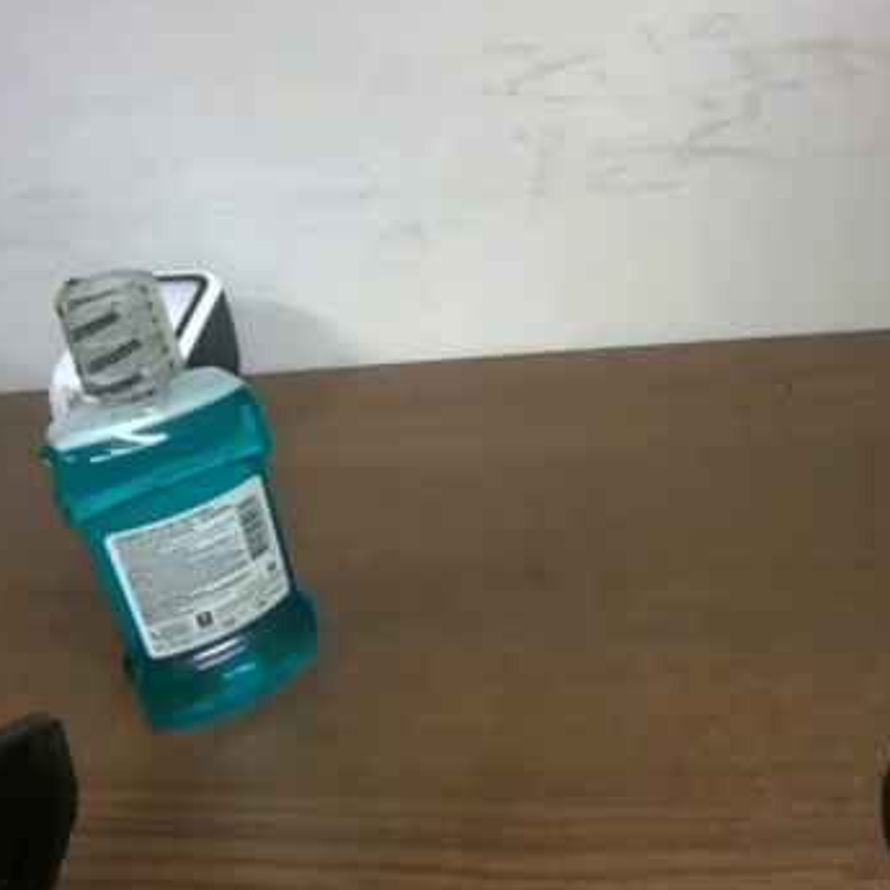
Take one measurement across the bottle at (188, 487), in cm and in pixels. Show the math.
Real size ≈ 6.6 cm
Endpoints: (68, 519), (263, 468)
Apparent size = √((263 − 68)² + (519 − 468)²) = 202 px
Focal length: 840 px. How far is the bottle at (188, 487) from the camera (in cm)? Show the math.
Depth = focal length × real size / apparent size = 840 × 6.6 / 202 = 27.4 cm
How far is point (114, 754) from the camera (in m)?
0.327
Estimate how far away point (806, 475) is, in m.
0.448
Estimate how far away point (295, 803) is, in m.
0.297
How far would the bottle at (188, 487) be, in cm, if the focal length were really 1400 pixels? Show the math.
Depth = focal length × real size / apparent size = 1400 × 6.6 / 202 = 45.7 cm
